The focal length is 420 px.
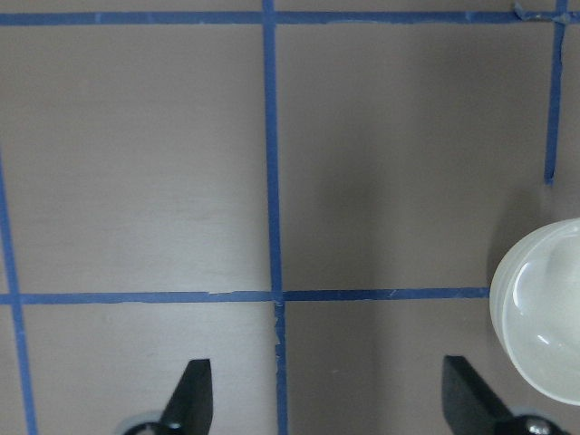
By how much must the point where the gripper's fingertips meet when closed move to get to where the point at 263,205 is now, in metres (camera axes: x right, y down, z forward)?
(-0.038, -0.070, 0.212)

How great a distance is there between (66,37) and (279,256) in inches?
10.18

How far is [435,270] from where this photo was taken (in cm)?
38.2

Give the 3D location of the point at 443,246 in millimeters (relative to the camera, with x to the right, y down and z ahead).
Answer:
(136, 24, 379)

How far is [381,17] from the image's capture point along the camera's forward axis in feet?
1.15

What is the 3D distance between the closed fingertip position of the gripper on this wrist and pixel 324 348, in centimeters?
23.9

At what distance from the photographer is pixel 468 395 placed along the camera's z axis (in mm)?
124

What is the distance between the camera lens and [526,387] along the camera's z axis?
1.315 ft

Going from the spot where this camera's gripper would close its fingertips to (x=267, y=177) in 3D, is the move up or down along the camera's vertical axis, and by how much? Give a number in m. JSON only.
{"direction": "up", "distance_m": 0.094}

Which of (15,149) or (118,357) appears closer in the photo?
(15,149)

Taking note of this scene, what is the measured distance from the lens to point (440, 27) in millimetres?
353

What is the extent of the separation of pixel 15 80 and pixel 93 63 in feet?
0.22

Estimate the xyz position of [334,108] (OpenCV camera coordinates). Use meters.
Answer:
(0.036, -0.095, 0.361)

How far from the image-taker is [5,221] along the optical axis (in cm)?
37.1

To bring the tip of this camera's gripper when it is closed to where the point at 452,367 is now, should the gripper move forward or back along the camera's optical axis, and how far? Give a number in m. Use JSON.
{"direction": "back", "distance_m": 0.023}

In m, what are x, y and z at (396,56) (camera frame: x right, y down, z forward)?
(0.088, -0.138, 0.356)

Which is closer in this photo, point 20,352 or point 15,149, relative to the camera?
point 15,149

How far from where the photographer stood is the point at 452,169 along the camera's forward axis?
0.37 m

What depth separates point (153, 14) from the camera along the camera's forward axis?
1.146 ft

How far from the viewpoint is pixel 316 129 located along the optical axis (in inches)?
14.31

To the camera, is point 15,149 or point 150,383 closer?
point 15,149

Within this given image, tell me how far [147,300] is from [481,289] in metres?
0.31

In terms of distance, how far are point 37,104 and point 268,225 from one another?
222 millimetres

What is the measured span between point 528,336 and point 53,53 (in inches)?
19.02

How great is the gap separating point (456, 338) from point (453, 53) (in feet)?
0.83
